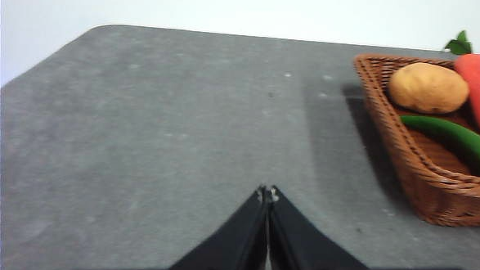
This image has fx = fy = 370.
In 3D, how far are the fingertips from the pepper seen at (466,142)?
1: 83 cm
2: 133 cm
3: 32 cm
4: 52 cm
3
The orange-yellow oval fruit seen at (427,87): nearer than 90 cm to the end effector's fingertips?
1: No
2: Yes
2
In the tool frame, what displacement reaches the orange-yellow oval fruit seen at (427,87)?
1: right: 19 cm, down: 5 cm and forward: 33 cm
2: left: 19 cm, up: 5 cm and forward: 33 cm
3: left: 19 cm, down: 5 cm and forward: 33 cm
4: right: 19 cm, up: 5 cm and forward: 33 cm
1
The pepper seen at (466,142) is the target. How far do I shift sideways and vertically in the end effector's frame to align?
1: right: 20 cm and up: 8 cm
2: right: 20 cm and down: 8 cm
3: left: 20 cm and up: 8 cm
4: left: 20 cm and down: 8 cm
2
